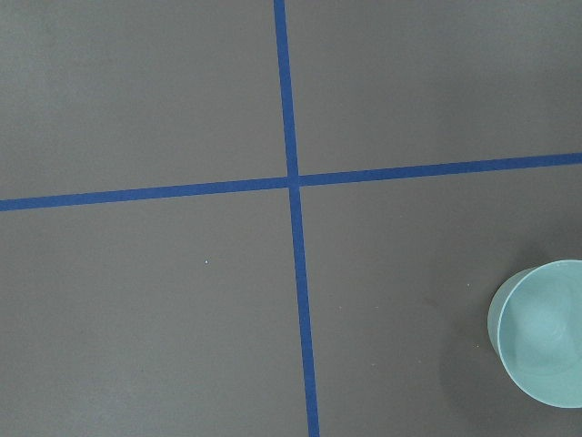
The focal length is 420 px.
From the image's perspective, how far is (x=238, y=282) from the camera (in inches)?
15.53

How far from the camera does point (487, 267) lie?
391mm

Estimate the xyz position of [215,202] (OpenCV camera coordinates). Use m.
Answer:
(-0.071, -0.017, 0.393)

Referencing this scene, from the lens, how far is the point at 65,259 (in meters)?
0.396

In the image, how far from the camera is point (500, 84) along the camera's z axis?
0.387 metres

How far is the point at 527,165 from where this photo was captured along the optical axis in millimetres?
389

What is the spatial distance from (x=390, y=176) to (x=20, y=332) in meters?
0.378

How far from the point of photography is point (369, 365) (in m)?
0.394

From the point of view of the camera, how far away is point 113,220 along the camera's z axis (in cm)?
39.5

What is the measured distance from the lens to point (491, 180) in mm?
389

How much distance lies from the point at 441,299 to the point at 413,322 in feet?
0.110

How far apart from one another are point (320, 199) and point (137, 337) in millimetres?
215

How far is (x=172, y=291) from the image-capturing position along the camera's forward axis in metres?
0.395

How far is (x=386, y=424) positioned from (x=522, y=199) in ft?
0.801

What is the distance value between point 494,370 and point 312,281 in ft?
0.619

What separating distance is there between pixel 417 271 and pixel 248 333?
0.551 feet

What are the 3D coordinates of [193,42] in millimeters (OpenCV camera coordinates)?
(-90, -165, 391)

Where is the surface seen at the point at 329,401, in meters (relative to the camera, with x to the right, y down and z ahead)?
(0.036, 0.170, 0.396)
